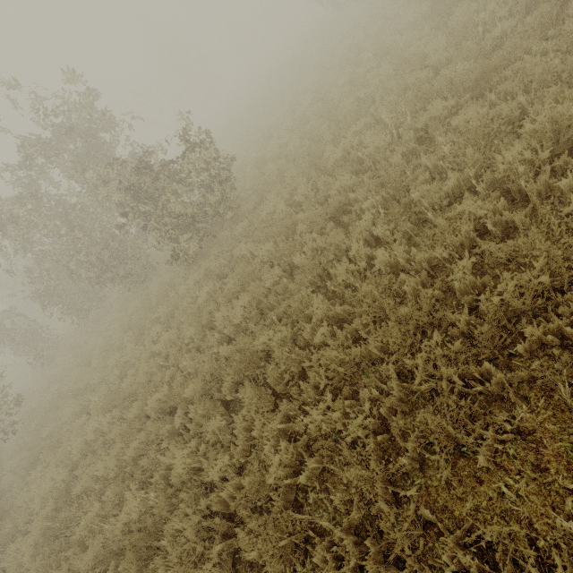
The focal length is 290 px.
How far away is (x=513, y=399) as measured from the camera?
2.57 m

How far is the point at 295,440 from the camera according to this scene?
4105 millimetres

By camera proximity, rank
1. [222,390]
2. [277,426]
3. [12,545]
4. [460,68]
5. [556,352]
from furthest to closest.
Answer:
[12,545] > [460,68] > [222,390] > [277,426] > [556,352]

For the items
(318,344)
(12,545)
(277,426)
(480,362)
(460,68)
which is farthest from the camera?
(12,545)

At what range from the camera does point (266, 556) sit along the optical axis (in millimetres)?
3219

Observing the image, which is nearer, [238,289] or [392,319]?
[392,319]

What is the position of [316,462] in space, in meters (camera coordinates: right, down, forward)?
(0.37, 2.20, 3.58)

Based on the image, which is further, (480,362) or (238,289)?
(238,289)

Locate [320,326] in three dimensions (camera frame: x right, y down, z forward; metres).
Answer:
(0.59, 0.68, 4.90)

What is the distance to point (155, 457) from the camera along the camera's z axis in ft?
18.3

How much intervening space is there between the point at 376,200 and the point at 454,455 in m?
4.42

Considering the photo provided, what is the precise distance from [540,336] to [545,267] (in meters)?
0.72

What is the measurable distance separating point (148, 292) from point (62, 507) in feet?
21.6

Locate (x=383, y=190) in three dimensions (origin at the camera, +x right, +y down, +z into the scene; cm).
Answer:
(187, -186, 553)

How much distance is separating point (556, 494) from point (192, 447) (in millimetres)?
4678

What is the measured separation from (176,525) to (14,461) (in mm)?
9980

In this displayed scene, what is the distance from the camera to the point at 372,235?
212 inches

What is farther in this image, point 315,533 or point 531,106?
point 531,106

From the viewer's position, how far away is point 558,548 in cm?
217

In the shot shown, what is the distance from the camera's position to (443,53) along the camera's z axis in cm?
673

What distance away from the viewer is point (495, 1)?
658 centimetres
